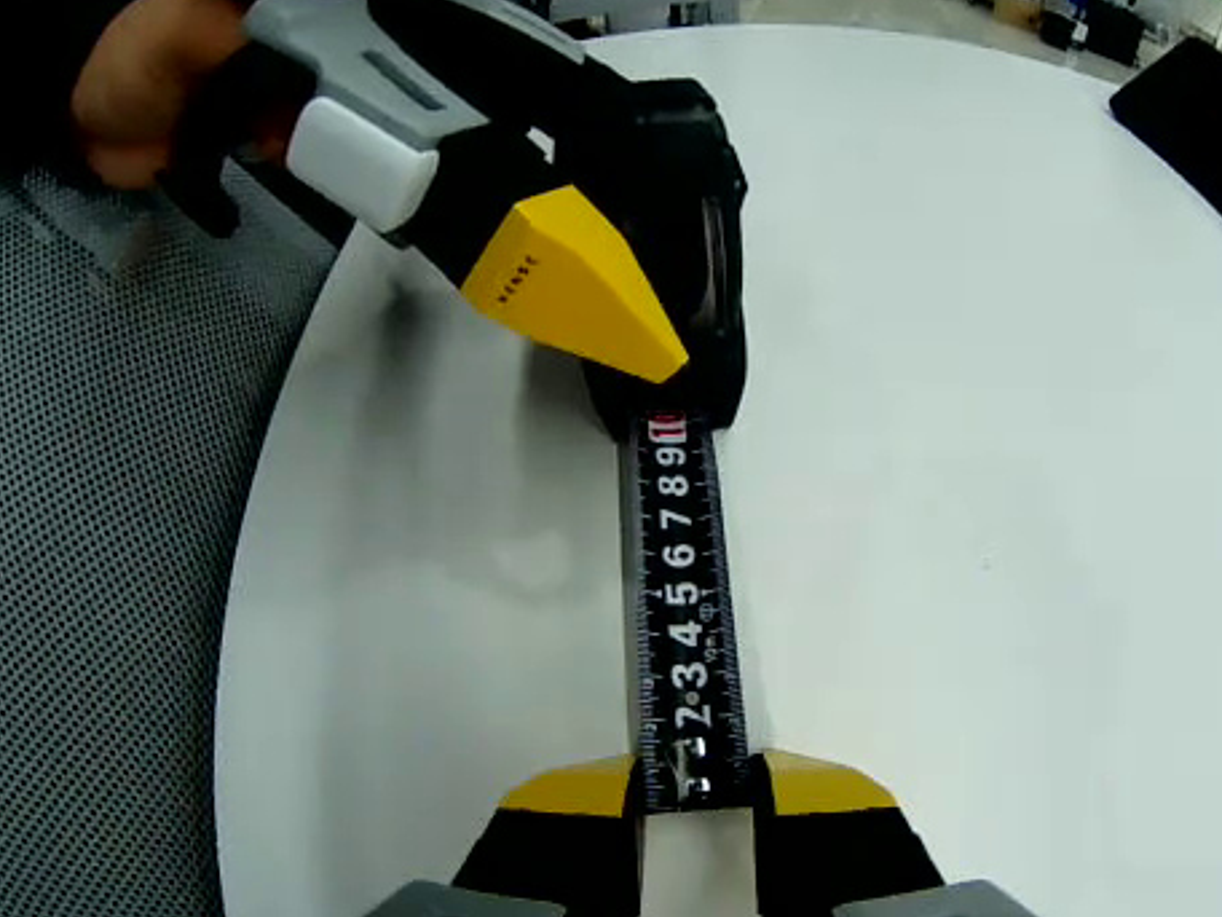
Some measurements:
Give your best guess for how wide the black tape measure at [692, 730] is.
2.2 cm
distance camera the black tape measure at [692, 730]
11.5 cm
